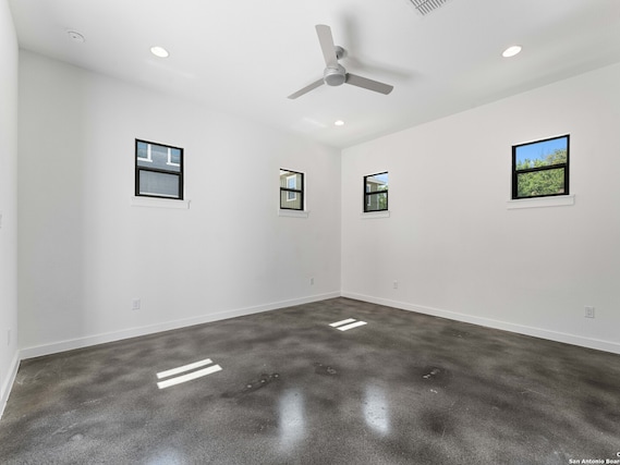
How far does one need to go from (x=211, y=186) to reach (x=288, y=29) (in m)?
2.41

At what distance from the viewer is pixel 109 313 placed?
3.46 metres

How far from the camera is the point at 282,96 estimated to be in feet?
12.9

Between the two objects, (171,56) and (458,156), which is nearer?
(171,56)

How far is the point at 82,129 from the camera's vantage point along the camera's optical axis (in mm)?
3336

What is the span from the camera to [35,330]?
9.99ft

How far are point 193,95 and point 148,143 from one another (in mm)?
869

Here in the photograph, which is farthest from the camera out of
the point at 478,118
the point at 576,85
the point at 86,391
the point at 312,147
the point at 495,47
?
the point at 312,147

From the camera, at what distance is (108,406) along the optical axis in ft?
6.97

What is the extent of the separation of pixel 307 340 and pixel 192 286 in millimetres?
1821

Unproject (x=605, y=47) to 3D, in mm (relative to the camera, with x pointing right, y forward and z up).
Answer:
(2893, 2833, 1815)

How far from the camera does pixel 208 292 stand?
4285 mm

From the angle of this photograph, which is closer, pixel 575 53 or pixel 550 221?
pixel 575 53

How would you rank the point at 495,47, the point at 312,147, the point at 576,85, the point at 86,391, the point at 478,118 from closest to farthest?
the point at 86,391
the point at 495,47
the point at 576,85
the point at 478,118
the point at 312,147

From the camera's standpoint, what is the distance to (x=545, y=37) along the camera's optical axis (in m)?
2.70

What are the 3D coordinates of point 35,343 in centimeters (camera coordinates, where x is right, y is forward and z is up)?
(-281, 304, -114)

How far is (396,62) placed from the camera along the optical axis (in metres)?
3.13

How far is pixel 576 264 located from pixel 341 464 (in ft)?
11.6

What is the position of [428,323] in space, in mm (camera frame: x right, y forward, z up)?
(1699, 4170, -1311)

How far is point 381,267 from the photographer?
5421mm

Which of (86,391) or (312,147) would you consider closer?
(86,391)

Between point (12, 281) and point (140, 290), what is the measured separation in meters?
1.20

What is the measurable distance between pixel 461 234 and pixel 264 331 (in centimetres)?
317
